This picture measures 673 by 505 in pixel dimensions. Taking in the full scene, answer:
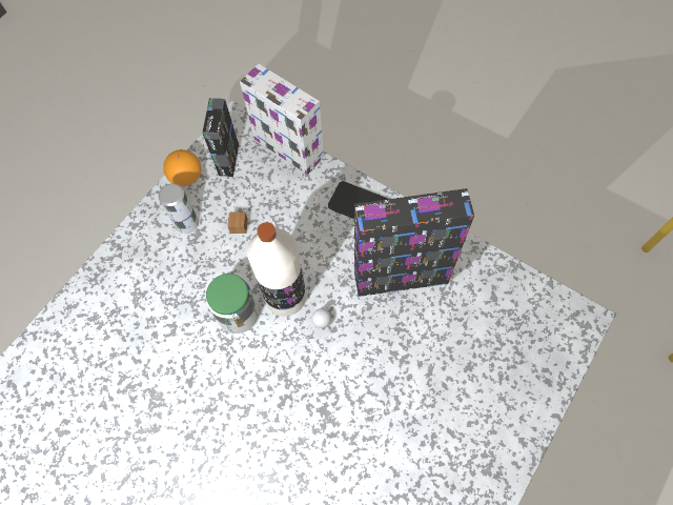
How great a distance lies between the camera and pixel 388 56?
2435mm

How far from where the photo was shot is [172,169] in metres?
1.326

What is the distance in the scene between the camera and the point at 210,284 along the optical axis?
3.770 feet

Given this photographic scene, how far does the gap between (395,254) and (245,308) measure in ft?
0.998

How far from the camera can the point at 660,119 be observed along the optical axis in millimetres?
2275

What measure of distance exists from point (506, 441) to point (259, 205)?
0.713 metres

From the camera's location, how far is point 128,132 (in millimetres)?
2314

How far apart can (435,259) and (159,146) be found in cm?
148.7

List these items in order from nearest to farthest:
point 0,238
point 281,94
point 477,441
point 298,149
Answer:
point 477,441 → point 281,94 → point 298,149 → point 0,238

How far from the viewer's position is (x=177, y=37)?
2506 mm

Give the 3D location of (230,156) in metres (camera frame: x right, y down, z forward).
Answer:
(-0.238, -0.217, 1.359)

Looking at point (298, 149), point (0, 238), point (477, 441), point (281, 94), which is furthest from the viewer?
point (0, 238)

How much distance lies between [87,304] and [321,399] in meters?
0.535

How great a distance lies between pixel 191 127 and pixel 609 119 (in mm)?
1586

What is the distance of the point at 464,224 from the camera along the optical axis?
3.340 ft

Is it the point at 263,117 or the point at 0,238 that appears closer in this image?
the point at 263,117

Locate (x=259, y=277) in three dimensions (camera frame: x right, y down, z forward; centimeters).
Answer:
(-13.8, 4.4, 108.1)

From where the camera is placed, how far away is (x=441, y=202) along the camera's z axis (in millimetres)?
1004

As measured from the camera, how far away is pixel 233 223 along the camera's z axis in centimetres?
130.5

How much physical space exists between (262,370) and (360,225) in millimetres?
401

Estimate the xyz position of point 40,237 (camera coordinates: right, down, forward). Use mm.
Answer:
(-1048, -54, 2137)

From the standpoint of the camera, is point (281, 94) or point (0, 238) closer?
point (281, 94)
